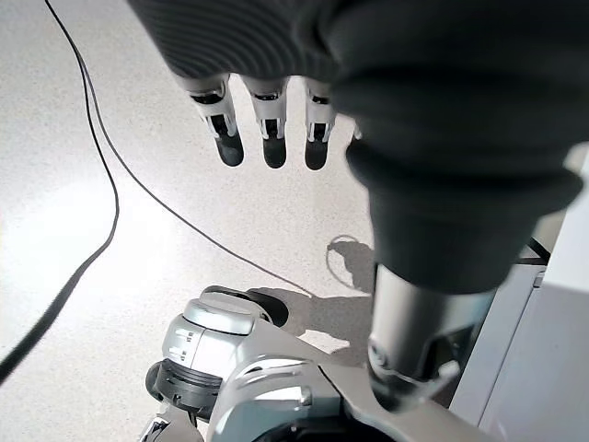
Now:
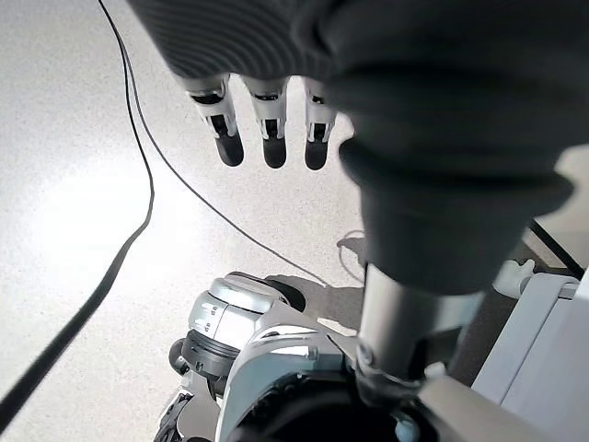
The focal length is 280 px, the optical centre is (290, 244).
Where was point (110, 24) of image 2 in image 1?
[67, 37]
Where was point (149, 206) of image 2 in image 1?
[113, 225]
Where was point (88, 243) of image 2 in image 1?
[51, 267]
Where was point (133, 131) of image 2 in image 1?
[96, 145]
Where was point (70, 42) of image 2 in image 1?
[23, 58]
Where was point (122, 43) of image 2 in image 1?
[80, 56]
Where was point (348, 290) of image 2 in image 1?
[330, 296]
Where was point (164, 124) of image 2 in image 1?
[128, 138]
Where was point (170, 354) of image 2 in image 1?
[147, 380]
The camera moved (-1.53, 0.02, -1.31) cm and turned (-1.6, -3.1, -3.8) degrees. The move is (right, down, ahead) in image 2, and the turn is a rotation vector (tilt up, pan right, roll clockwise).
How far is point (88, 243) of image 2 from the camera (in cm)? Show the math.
Match in image 1: (51, 267)
Lens distortion: small
Corrected for the turn = (51, 267) rotated by (1.6, 3.1, 3.8) degrees = (76, 244)
Disparity in x = 76 - 88 = -12 px
Pixels from centre = 76 - 290 = -214 px
Depth = (focal length * move right - pixels from centre * move ahead) / disparity = (280 * (-1.53) - (-214) * (-1.31)) / (-12) = (-428.4 - 280.34) / (-12) = -708.74 / (-12) = 59.1 cm
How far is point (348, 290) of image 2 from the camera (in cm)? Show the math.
Match in image 1: (330, 296)
Lens distortion: small
Corrected for the turn = (330, 296) rotated by (1.6, 3.1, 3.8) degrees = (342, 291)
Disparity in x = 342 - 348 = -6 px, too small to triangulate
Depth by eye: about 70.0 cm
